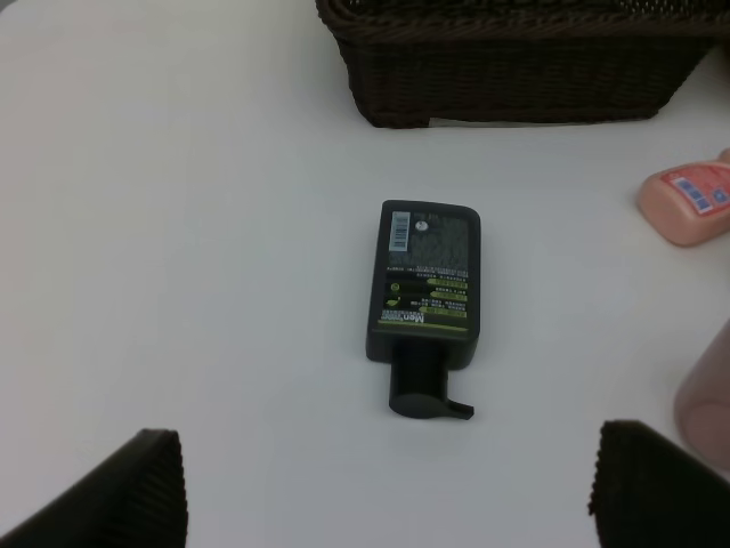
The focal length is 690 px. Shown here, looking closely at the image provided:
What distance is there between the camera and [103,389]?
396mm

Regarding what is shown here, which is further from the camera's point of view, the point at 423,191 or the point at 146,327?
the point at 423,191

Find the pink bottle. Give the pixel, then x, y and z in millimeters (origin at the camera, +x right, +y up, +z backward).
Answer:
[690,204], at (204, 47, -445)

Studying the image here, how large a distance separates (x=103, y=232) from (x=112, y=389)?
0.118 meters

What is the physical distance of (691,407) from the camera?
37.8 cm

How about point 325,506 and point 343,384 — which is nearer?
point 325,506

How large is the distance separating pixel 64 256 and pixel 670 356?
38.3 centimetres

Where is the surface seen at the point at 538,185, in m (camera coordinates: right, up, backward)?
(0.121, 0.067, -0.498)

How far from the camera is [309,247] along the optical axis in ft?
1.510

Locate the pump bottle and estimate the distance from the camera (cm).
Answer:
[424,287], 40.3 cm

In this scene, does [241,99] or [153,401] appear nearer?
[153,401]

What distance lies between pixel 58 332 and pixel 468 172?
292mm

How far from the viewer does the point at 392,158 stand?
0.510 m

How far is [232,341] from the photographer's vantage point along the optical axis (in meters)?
0.416

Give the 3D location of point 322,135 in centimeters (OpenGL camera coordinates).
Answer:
(-3.6, 10.8, -52.1)

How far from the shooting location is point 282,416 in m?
0.390

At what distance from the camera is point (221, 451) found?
0.378 metres

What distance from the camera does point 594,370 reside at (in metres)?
0.414

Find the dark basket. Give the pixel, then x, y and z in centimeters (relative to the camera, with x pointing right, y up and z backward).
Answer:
(513,69), at (9.7, 14.2, -47.3)

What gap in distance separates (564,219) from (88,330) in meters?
0.318
